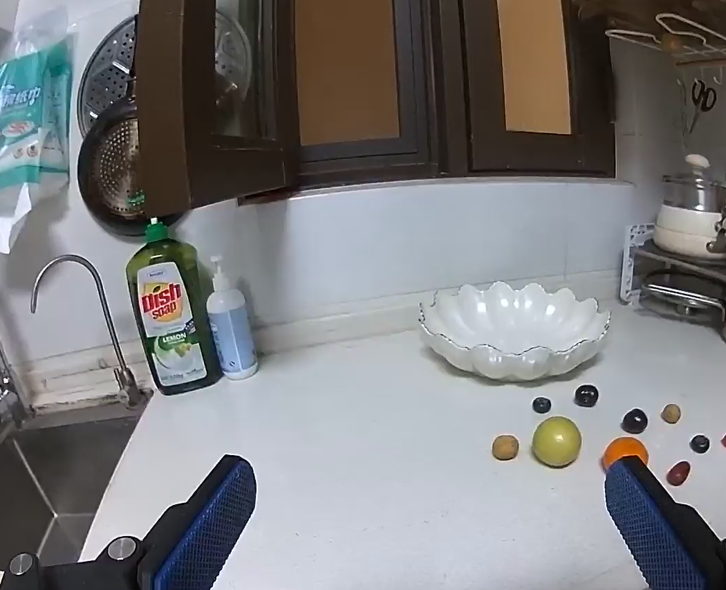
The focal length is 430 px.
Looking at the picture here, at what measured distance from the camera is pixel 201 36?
363mm

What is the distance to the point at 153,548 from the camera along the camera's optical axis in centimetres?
7.0

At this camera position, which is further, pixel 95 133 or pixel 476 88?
pixel 476 88

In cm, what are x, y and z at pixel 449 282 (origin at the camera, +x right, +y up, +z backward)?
(15.2, 2.3, -74.4)

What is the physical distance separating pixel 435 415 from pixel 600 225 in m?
0.56

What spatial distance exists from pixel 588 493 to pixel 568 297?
400 millimetres

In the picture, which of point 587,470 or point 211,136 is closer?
point 587,470

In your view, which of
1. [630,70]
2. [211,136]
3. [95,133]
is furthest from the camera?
[630,70]

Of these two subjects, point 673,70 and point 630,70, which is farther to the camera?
point 630,70

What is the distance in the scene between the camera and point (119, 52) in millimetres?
535

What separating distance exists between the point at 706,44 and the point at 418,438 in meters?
0.78

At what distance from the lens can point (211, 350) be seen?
61.6 cm

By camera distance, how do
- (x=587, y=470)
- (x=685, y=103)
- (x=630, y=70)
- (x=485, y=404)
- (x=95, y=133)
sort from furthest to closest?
(x=630, y=70) > (x=685, y=103) > (x=95, y=133) > (x=485, y=404) > (x=587, y=470)

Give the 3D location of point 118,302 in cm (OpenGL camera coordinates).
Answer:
(-42.9, -0.3, -65.5)

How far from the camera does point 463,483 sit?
36.0cm

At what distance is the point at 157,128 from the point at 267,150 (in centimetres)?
22.3

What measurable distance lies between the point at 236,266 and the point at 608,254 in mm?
725

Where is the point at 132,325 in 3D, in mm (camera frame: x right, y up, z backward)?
(-408, -43, -669)

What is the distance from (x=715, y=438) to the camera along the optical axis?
1.086 feet

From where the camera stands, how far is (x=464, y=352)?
0.51m

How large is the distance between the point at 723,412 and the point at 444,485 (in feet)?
1.21

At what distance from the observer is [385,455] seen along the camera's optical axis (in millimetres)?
418

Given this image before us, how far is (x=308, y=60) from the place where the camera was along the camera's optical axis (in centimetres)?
74.3
